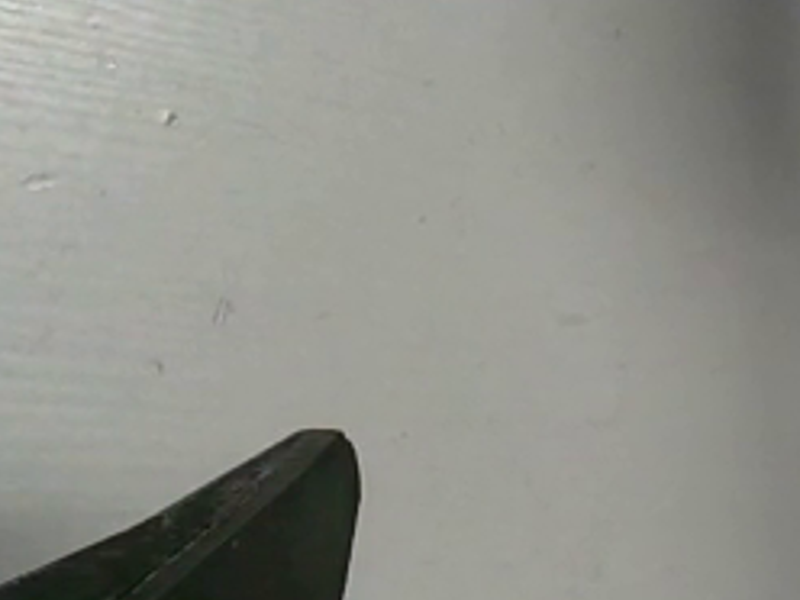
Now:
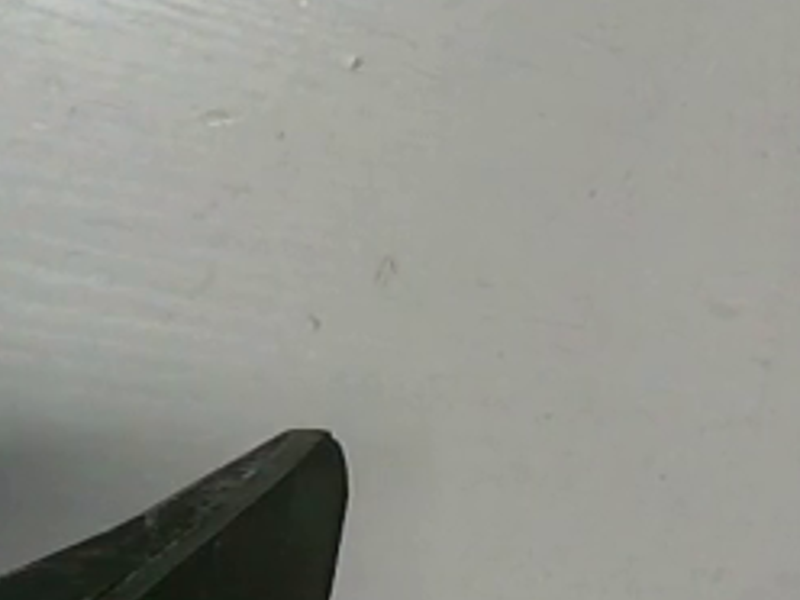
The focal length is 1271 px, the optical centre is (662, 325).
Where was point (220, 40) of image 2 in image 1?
[32, 108]
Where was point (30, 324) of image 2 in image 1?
out of view
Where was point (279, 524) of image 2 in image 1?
on the gripper
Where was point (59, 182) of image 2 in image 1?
out of view
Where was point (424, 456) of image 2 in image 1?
hidden
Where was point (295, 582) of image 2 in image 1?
on the gripper
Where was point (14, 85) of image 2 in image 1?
out of view
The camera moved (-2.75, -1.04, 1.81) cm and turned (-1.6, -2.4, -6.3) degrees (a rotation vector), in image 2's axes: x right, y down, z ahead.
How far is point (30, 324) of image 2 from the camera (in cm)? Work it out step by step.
In image 1: out of view, so can't triangulate
Depth by eye ≈ 23.5 cm
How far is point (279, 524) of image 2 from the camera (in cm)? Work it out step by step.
In image 1: it moves with the camera, so can't triangulate
Depth by eye ≈ 12.8 cm
